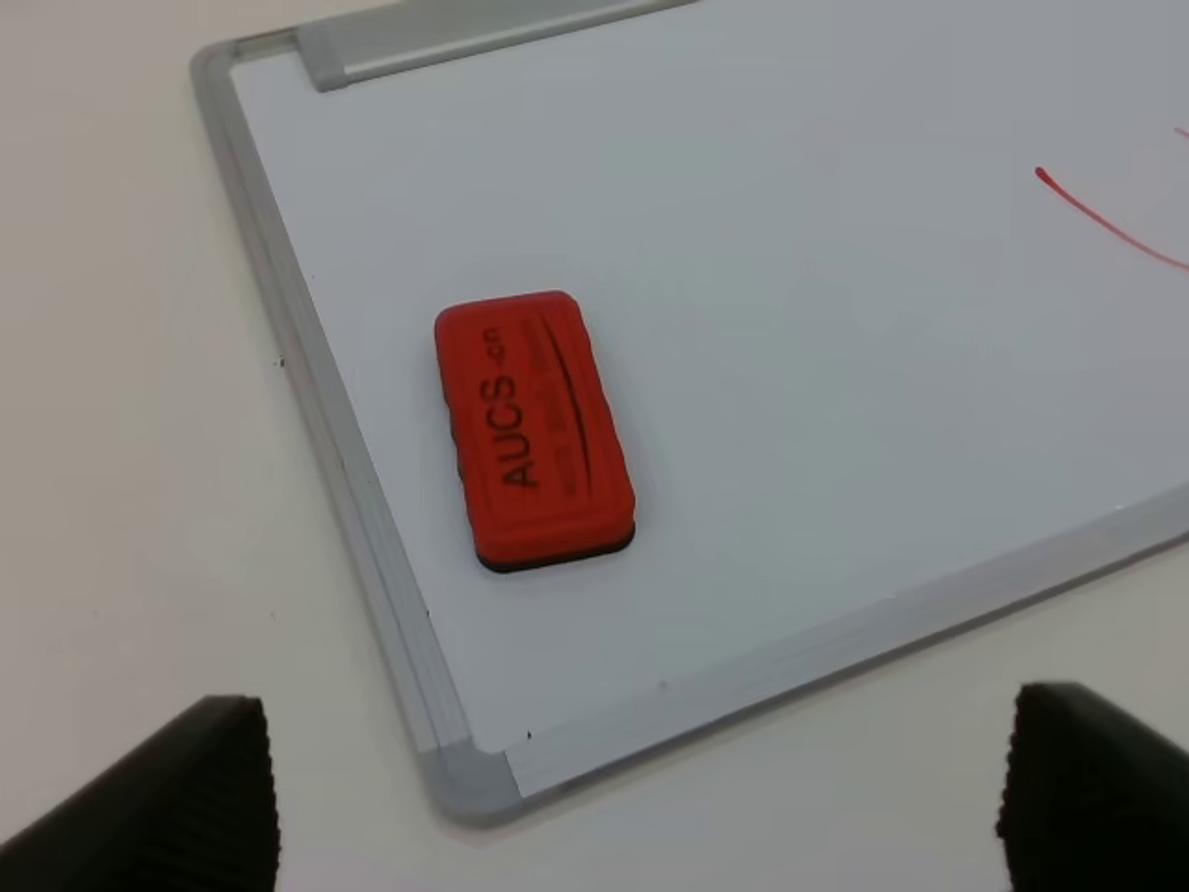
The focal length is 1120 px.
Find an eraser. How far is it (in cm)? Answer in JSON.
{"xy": [547, 487], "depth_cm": 31.9}
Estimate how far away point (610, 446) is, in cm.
32.7
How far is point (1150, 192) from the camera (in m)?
0.411
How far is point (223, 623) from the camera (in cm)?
31.1
